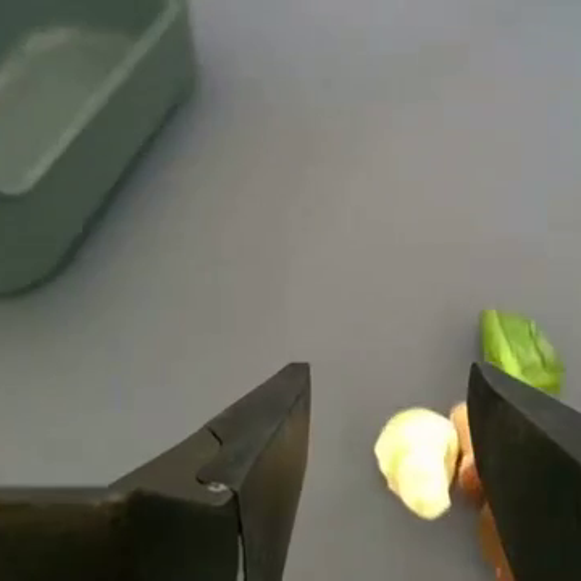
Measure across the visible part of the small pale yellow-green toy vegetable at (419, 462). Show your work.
Physical size ~ 2.6 cm
Edge pixels: (376, 455), (454, 469)
Size in pixels = sqrt((454 - 376)**2 + (469 - 455)**2) = 79 px
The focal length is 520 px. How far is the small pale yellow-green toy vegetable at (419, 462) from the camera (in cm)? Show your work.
Depth = focal length * physical size / size in pixels = 520 * 2.6 / 79 = 17.1 cm
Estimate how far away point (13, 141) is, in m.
0.28
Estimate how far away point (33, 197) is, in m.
0.20
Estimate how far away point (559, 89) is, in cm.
28.0
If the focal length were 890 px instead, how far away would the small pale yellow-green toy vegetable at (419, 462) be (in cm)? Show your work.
Depth = focal length * physical size / size in pixels = 890 * 2.6 / 79 = 29.3 cm
